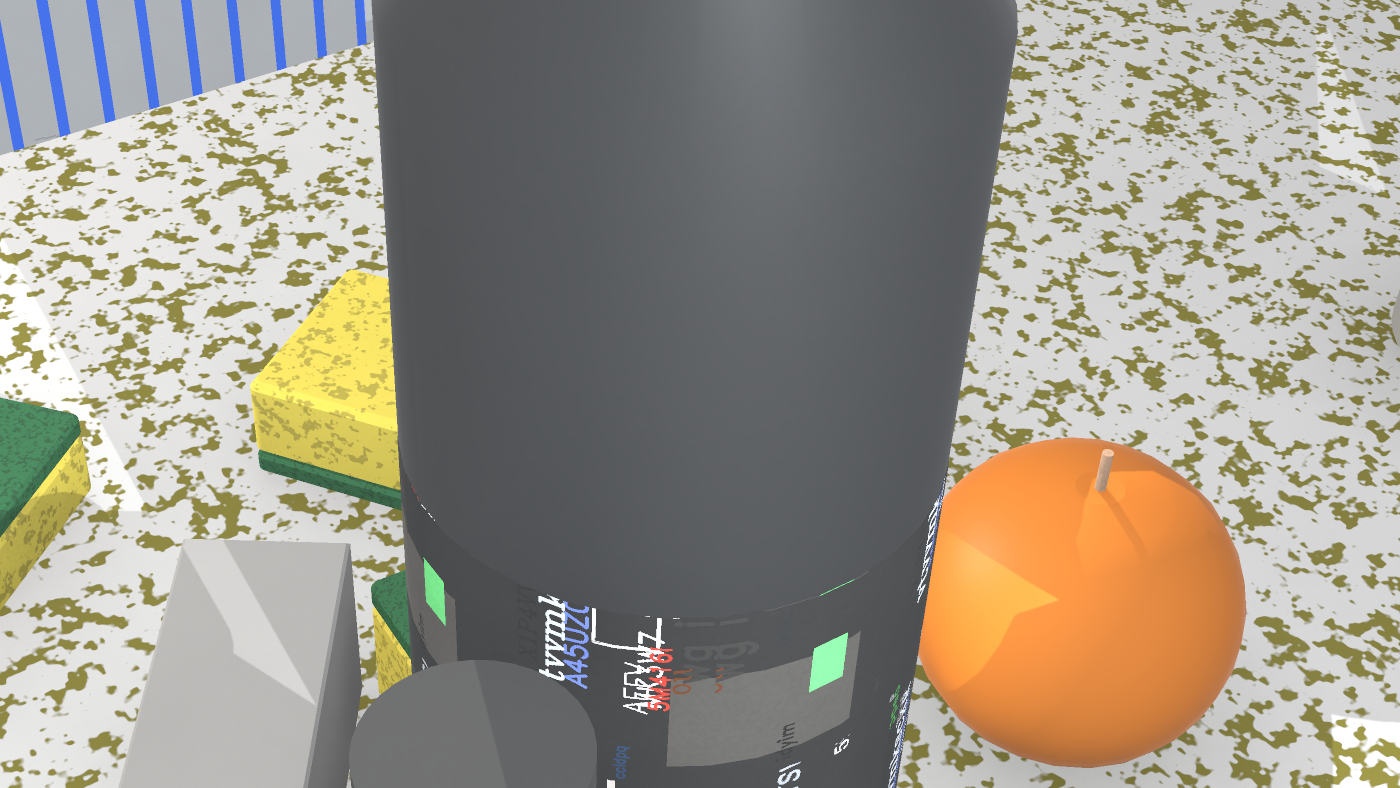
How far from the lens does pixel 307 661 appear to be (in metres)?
0.44

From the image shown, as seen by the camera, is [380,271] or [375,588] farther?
[380,271]

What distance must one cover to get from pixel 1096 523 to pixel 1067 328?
0.17 metres

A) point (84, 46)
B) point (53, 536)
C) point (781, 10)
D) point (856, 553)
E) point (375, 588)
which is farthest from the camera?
point (84, 46)

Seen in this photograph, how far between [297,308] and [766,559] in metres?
0.34

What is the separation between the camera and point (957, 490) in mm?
475

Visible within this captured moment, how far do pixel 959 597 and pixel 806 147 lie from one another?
219 mm

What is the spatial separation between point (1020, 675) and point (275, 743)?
0.16 m

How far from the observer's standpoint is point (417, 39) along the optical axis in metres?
0.27

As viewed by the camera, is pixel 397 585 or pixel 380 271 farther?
pixel 380 271

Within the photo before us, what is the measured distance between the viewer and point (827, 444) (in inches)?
11.38

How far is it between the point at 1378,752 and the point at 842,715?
0.22 m

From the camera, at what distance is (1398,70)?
2.427 ft

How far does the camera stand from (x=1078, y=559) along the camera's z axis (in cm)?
44.7

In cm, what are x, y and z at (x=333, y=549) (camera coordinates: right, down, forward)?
(-8.1, 3.4, 46.3)

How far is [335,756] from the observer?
0.45 metres

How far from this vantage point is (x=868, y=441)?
0.964 ft

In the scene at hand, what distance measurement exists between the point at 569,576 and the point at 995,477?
18.7cm

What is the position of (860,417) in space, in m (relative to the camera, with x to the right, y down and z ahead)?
(0.022, 0.003, 0.290)

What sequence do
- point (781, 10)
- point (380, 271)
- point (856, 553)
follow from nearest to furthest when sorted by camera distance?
1. point (781, 10)
2. point (856, 553)
3. point (380, 271)

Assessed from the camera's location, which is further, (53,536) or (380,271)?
(380,271)

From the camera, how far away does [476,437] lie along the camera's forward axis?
29.6 cm

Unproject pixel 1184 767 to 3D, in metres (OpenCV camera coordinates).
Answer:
(0.113, 0.087, 0.489)
